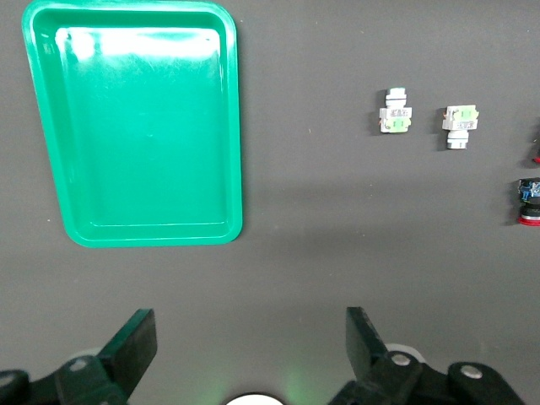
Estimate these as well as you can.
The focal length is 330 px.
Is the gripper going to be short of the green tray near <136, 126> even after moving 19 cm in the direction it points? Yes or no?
yes
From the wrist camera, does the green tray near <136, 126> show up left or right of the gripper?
left
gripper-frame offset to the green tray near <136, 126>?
left 18.8 cm, up 15.0 cm and forward 32.3 cm
